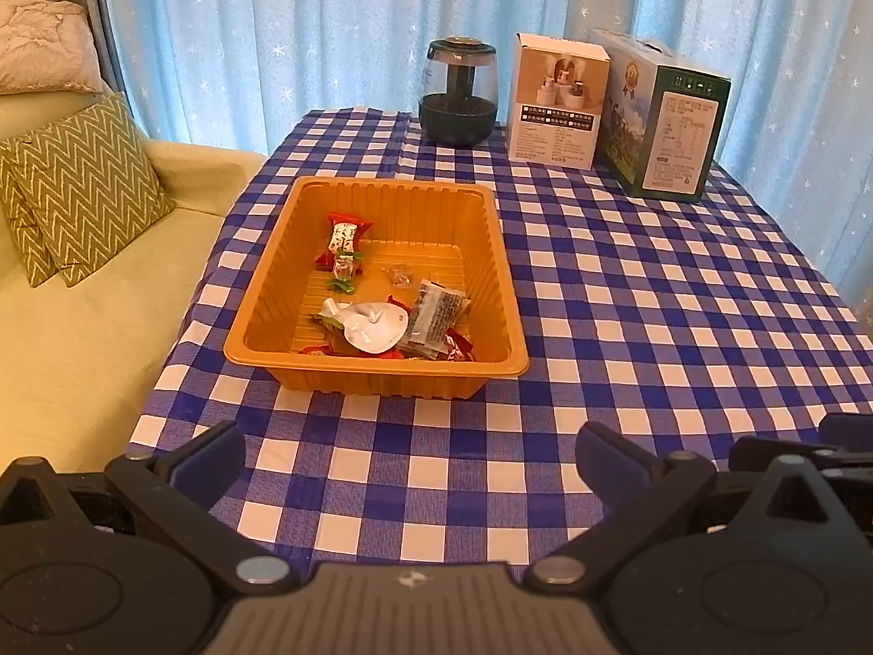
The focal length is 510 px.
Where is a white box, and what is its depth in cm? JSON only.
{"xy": [558, 101], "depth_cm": 68.3}
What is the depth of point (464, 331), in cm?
46.2
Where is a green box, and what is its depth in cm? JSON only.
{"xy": [662, 114], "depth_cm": 59.6}
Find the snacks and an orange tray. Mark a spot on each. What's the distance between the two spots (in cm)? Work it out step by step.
Snacks: at (390, 320), depth ≈ 39.5 cm
Orange tray: at (261, 307), depth ≈ 39.1 cm
Gap in the image plane ≈ 10.3 cm
Depth gap = 39.5 - 39.1 = 0.4 cm
Straight-line distance = √(gap in the image plane² + depth gap²) = √(10.3² + 0.4²) = 10.3 cm
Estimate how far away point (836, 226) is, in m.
0.838
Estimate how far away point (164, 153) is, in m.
1.196
